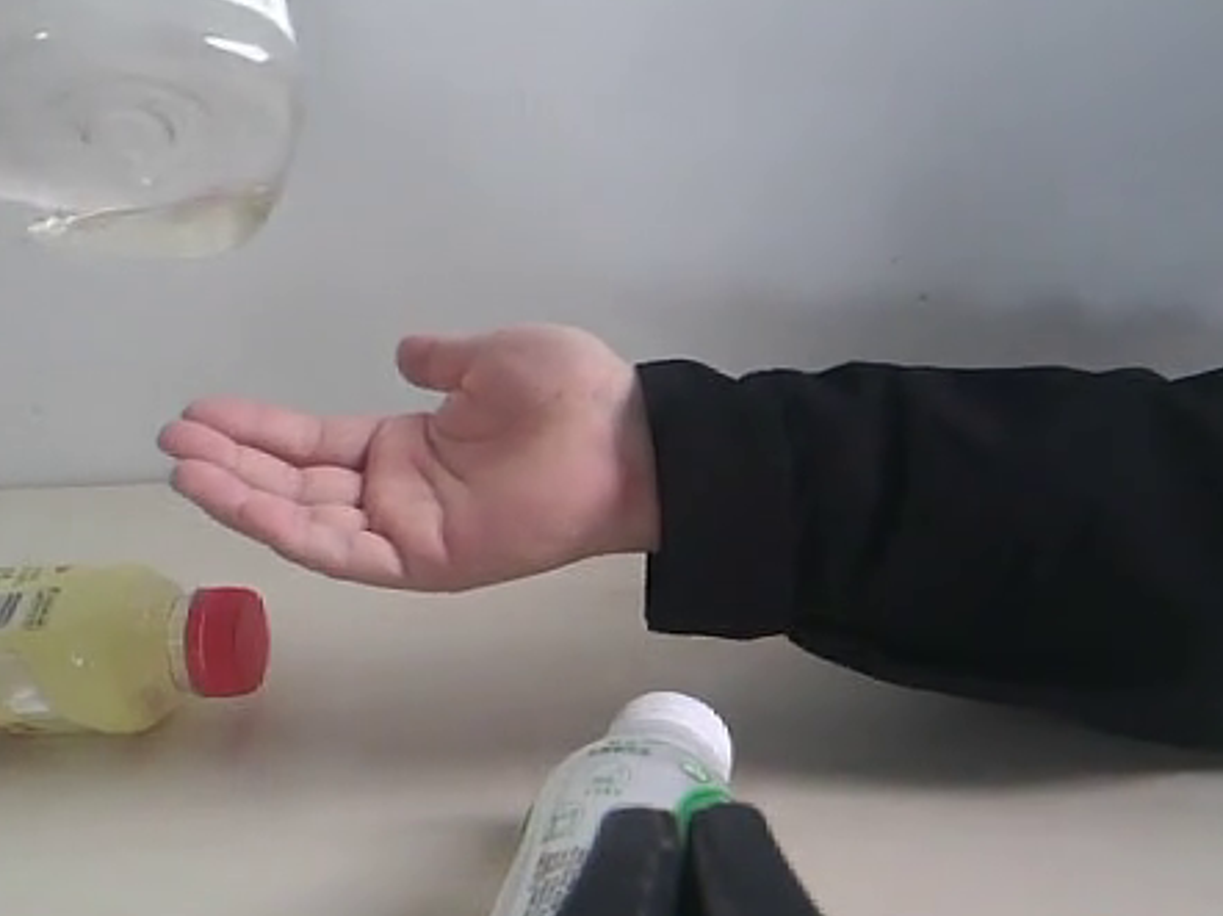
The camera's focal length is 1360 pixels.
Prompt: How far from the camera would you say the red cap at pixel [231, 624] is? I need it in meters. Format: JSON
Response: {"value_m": 0.496}

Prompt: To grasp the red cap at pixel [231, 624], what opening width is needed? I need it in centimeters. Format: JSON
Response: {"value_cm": 3.1}

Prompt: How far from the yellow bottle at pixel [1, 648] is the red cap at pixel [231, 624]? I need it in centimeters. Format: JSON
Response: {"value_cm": 7.6}

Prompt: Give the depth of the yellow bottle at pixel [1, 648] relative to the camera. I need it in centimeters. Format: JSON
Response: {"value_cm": 47.7}

